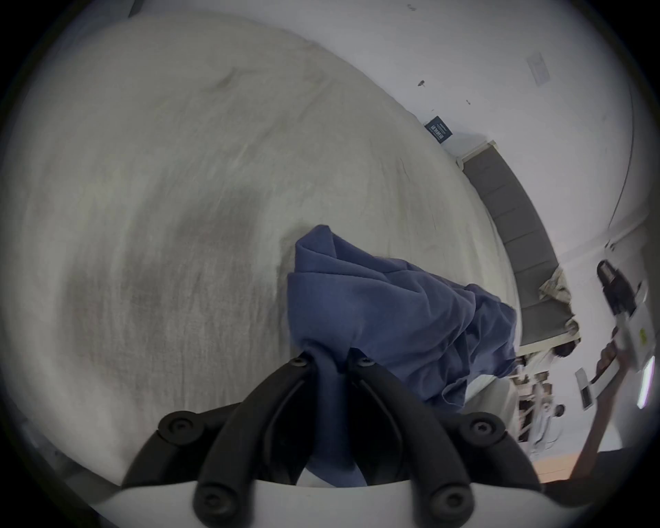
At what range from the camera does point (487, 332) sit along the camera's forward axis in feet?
0.661

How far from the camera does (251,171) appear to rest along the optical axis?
0.398 feet

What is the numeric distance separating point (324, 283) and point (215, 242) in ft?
0.214

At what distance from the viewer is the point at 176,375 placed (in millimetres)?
63

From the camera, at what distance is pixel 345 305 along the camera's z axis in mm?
109

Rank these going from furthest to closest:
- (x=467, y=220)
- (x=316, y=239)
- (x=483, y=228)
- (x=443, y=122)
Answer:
(x=443, y=122) → (x=483, y=228) → (x=467, y=220) → (x=316, y=239)

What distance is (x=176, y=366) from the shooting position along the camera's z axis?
6.5cm

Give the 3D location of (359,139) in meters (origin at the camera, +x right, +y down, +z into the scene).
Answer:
(0.040, -0.172, 0.233)

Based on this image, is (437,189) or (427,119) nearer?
(437,189)

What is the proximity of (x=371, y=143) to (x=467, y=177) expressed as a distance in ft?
3.588

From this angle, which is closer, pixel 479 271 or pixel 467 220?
pixel 479 271

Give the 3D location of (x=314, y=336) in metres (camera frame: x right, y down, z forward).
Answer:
(-0.009, 0.039, 0.102)

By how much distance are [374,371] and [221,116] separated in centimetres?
20.8

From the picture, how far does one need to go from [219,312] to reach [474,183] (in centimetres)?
131.1

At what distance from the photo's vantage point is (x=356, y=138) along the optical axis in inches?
9.01

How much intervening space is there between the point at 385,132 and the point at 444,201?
0.668 ft

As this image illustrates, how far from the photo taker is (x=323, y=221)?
14.7 cm

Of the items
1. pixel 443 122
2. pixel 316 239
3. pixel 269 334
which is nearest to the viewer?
pixel 269 334

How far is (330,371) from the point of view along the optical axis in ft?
0.288

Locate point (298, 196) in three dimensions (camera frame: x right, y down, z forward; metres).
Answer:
(-0.024, -0.051, 0.140)

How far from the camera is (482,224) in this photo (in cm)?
62.1

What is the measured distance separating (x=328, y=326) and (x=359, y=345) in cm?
2.5

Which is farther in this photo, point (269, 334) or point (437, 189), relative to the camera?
point (437, 189)
